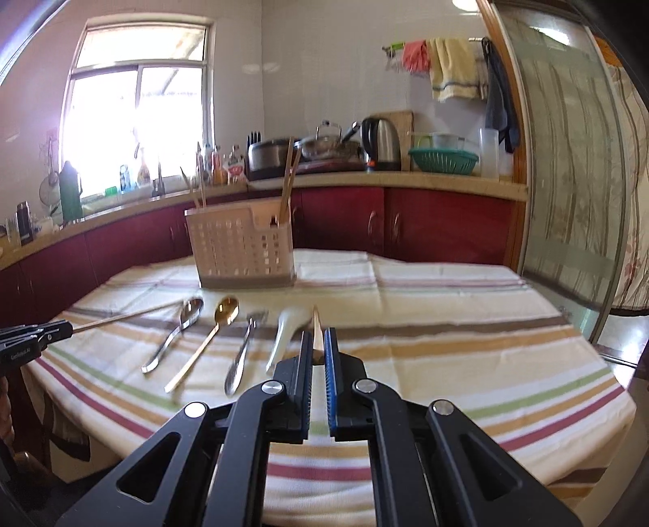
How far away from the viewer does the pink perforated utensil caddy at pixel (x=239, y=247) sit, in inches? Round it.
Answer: Roughly 15 inches
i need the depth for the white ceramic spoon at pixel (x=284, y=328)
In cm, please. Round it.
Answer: Roughly 28 centimeters
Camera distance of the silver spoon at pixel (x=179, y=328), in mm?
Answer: Roughly 306 millimeters
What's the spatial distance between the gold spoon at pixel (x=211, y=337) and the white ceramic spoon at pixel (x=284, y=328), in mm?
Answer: Roughly 99 millimeters
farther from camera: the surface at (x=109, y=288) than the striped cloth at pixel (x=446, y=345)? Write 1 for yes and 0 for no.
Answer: 1
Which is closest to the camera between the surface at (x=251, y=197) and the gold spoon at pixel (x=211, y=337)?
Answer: The gold spoon at pixel (x=211, y=337)
